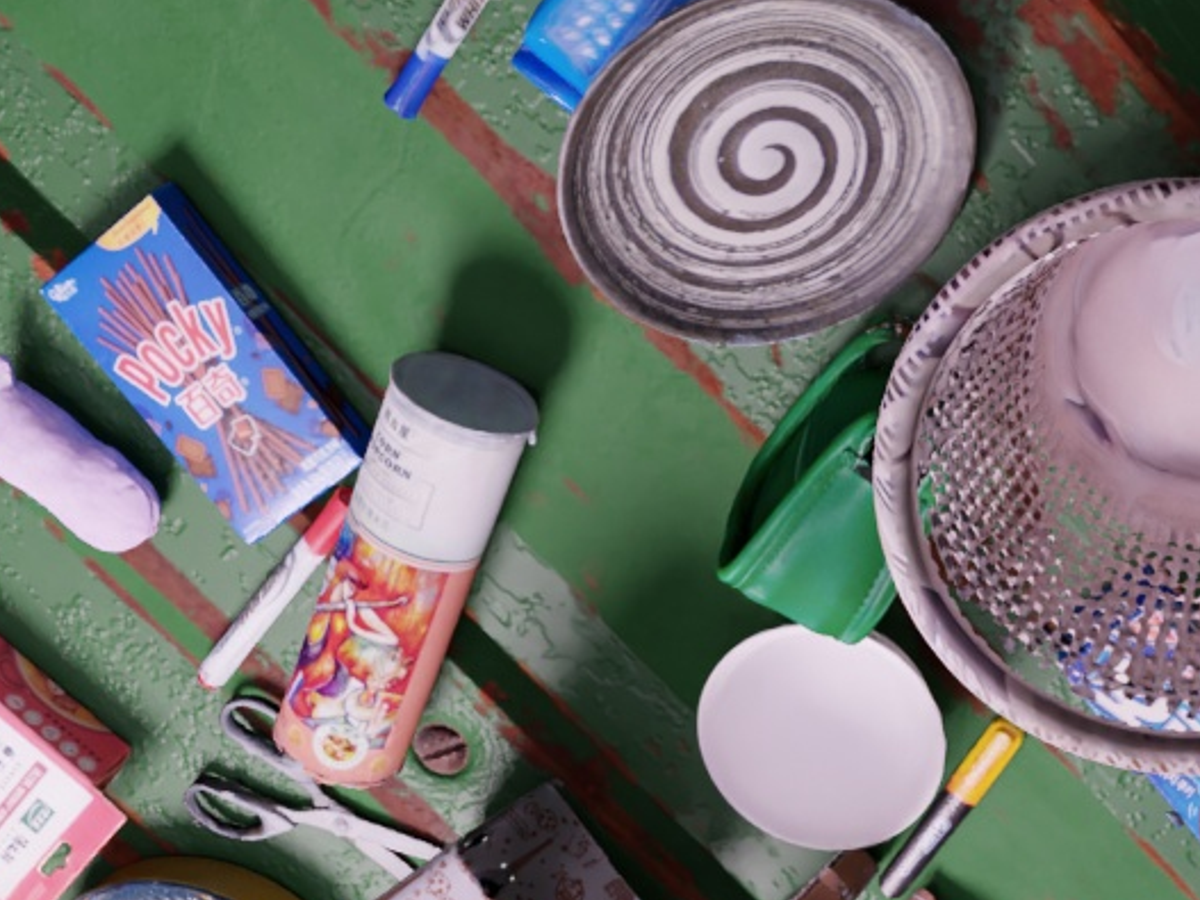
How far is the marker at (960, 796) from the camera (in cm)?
103.7
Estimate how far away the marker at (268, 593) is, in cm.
106.4
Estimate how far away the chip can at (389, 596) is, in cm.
101.4
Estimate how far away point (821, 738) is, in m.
0.965
